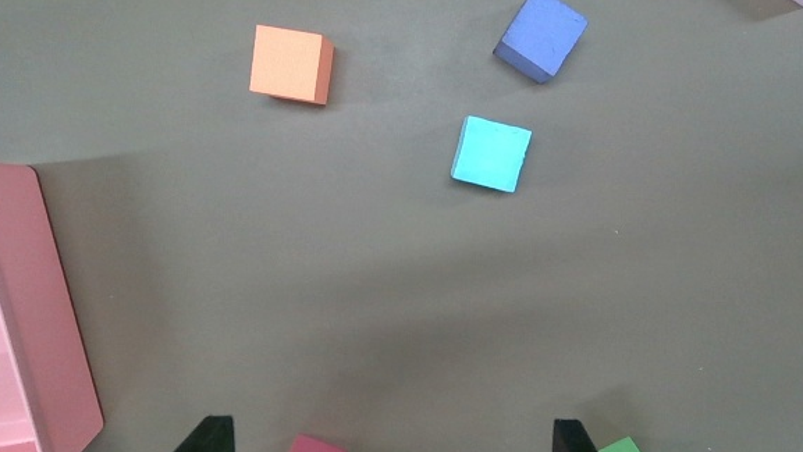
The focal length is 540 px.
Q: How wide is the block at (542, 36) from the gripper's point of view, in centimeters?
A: Roughly 5.9 centimeters.
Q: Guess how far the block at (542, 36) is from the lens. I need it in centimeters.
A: Roughly 48.1 centimeters.
